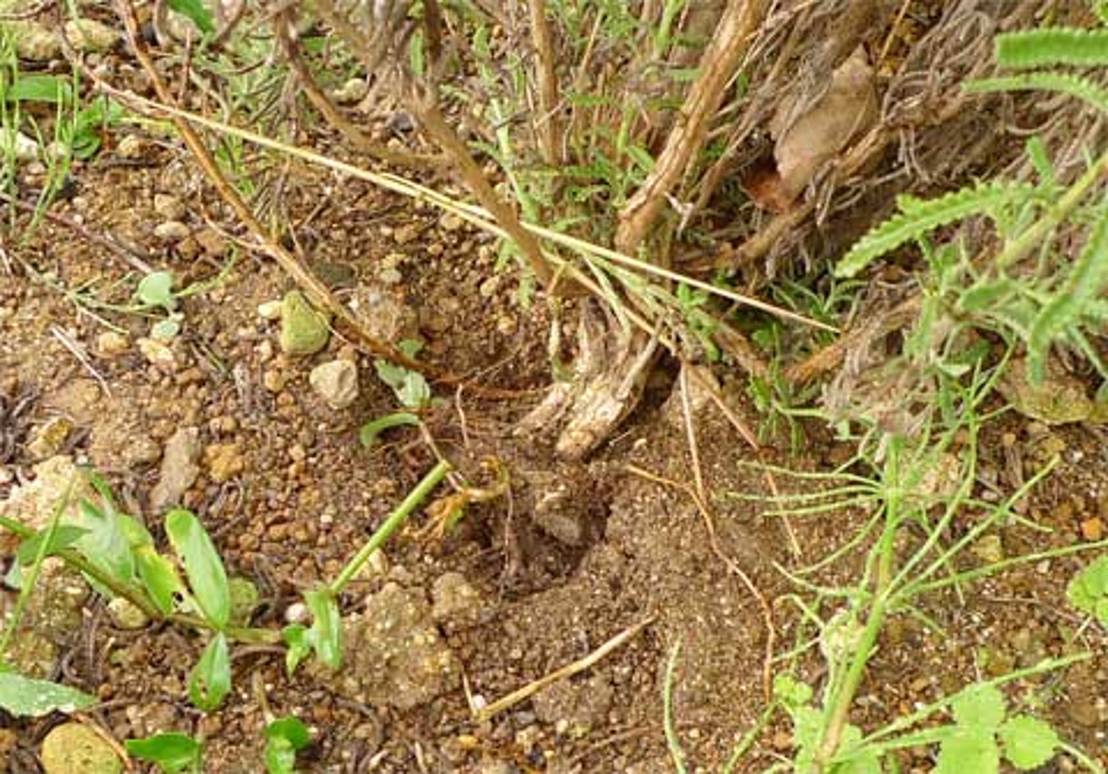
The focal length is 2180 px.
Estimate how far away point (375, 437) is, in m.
1.118
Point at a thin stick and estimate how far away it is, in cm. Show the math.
Location: (472, 209)
Edges: (98, 84), (832, 326)
Apparent span = √((832 - 98)² + (326 - 84)²) = 773 px
True span ≈ 37.2 cm
Depth = focal length · true span / apparent span = 2180 · 37.2 / 773 = 104.9 cm
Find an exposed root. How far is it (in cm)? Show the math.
Location: (594, 387)
Edges: (557, 451), (629, 331)
Apparent span = √((629 - 557)² + (451 - 331)²) = 140 px
True span ≈ 7.1 cm
Depth = focal length · true span / apparent span = 2180 · 7.1 / 140 = 110.6 cm
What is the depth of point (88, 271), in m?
1.157
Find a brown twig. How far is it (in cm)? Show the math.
Location: (730, 567)
Edges: (635, 465), (772, 696)
Apparent span = √((772 - 635)² + (696 - 465)²) = 269 px
True span ≈ 12.9 cm
Depth = focal length · true span / apparent span = 2180 · 12.9 / 269 = 104.5 cm
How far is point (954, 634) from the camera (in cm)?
105.5
